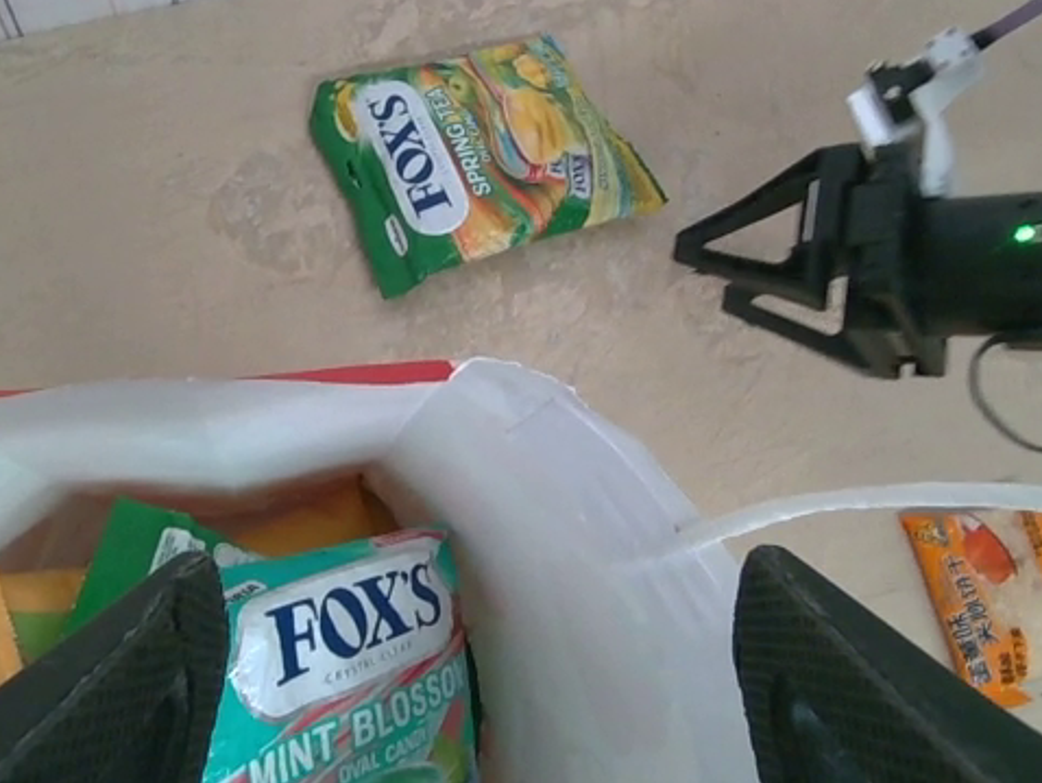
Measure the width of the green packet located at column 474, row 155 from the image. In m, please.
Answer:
0.158 metres
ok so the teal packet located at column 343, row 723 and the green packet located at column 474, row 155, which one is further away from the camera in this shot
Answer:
The green packet
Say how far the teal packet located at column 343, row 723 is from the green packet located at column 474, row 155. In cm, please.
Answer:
30.1 centimetres
